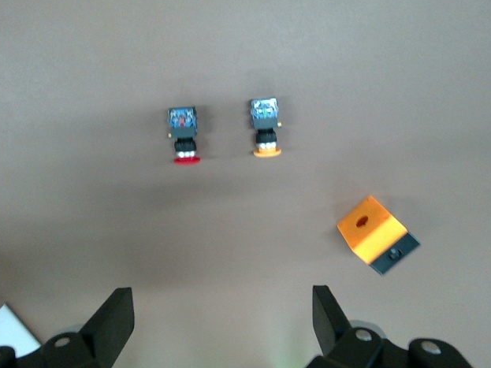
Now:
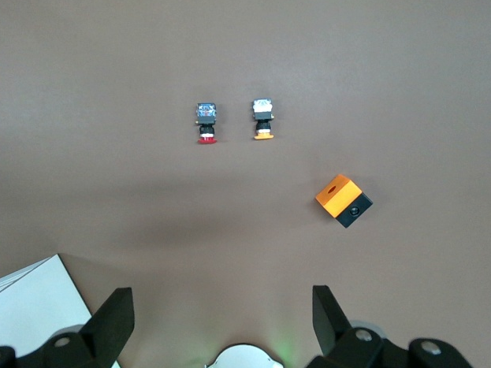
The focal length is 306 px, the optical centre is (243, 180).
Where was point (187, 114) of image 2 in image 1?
[155, 122]
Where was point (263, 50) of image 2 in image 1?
[263, 22]
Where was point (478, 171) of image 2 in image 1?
out of view
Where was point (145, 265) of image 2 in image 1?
hidden
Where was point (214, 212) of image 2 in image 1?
[203, 247]
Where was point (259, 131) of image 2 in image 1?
[261, 146]
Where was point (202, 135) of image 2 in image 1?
[178, 154]
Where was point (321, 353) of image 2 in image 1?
on the gripper
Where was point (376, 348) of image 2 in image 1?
on the gripper
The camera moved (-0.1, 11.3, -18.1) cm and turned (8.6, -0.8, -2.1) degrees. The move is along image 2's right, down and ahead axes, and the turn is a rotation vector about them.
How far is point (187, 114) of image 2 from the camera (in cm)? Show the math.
In image 1: (155, 122)
Lens distortion: small
Corrected for the turn = (155, 122) rotated by (-8.6, 0.8, 2.1) degrees = (162, 166)
Parallax in y = 166 - 114 = 52 px
Pixels from centre = 166 - 180 = -14 px
Depth = (focal length * move down - pixels from centre * move ahead) / parallax = (306 * 11.3 - (-14) * (-18.1)) / 52 = (3457.8 - 253.4) / 52 = 3204.4 / 52 = 61.6 cm
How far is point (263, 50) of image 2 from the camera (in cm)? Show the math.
In image 1: (263, 22)
Lens distortion: small
Corrected for the turn = (263, 22) rotated by (-8.6, 0.8, 2.1) degrees = (271, 77)
Parallax in y = 77 - 50 = 27 px
Pixels from centre = 77 - 180 = -103 px
Depth = (focal length * move down - pixels from centre * move ahead) / parallax = (306 * 11.3 - (-103) * (-18.1)) / 27 = (3457.8 - 1864.3) / 27 = 1593.5 / 27 = 59.0 cm
